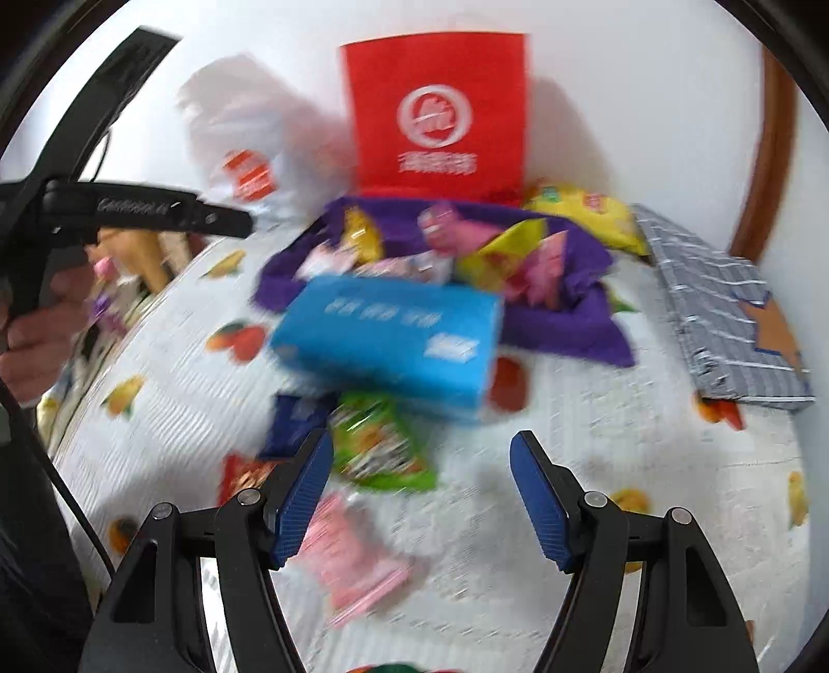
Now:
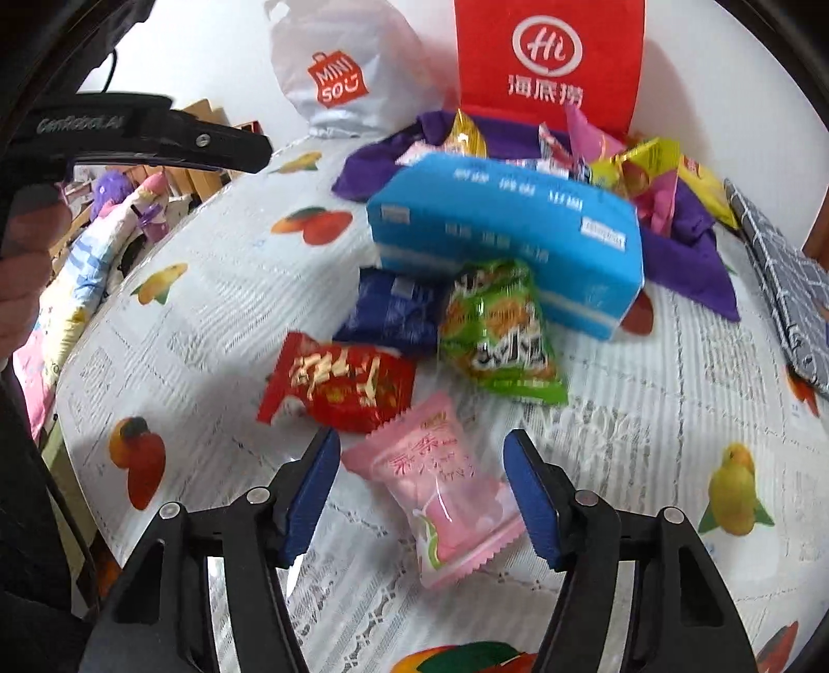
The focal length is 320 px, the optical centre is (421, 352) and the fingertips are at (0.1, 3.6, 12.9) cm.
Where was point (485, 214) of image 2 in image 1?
[350, 349]
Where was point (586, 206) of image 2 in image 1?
[443, 318]
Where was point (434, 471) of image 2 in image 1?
[326, 551]
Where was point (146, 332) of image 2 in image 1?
[120, 444]
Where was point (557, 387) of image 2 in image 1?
[427, 476]
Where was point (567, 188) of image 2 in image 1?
[429, 301]
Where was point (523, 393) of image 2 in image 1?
[399, 486]
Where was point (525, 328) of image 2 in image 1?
[385, 444]
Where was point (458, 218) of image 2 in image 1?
[330, 354]
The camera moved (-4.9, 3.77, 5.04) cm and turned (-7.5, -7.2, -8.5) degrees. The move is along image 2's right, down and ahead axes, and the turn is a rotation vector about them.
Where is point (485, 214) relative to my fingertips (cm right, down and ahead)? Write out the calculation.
Match in image 1: (350, 349)
Lens distortion: too large to triangulate
Estimated depth ≈ 14.9 cm
Right of the camera ≈ 3.3 cm
Down from the camera ≈ -7.0 cm
From the fingertips = (right, down, depth) - fingertips = (3.3, -7.0, 14.9) - (0.1, 3.6, 12.9) = (3.2, -10.6, 2.0) cm
Would closing now pinch that exact spot? no
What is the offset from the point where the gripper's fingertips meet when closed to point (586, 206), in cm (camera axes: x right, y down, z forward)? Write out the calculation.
Match in image 1: (443, 318)
Lens distortion: too large to triangulate
Estimated depth ≈ 14.8 cm
Right of the camera ≈ 9.3 cm
Down from the camera ≈ -8.2 cm
From the fingertips = (right, down, depth) - fingertips = (9.3, -8.2, 14.8) - (0.1, 3.6, 12.9) = (9.2, -11.8, 1.9) cm
Would closing now pinch that exact spot? no
